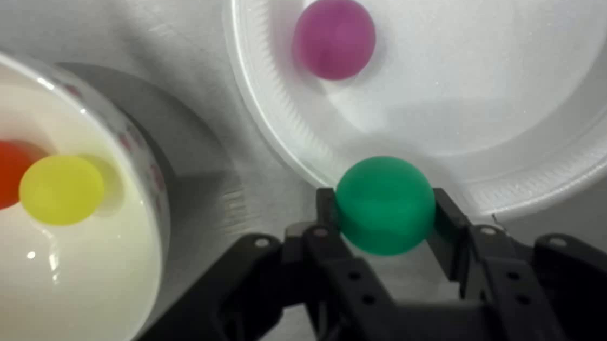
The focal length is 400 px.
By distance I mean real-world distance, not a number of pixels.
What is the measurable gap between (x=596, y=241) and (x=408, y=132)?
145 mm

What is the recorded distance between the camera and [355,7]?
0.188 meters

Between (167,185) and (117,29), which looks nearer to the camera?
(117,29)

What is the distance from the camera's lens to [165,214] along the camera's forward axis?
19.4 centimetres

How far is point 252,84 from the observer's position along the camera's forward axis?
0.204 m

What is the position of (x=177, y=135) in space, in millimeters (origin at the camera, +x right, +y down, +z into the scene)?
(-76, -21, 241)

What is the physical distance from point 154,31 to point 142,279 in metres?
0.137

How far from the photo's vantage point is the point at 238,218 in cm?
26.0

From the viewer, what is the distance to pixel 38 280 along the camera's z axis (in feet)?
0.824

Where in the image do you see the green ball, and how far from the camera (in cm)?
(384,207), 14.7 cm

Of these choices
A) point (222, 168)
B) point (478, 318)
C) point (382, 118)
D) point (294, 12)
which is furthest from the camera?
point (222, 168)

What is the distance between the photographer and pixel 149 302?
192 millimetres

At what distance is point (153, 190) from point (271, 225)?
0.098 metres

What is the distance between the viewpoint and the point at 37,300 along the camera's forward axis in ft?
0.806

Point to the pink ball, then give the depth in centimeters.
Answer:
(334, 37), 18.7 centimeters

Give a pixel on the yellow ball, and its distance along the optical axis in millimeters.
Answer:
[61,189], 212 millimeters

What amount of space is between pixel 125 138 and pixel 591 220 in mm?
271

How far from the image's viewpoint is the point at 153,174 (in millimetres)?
184

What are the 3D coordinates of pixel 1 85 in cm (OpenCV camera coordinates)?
(-16.0, -4.5, 21.0)

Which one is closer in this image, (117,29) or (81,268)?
(117,29)
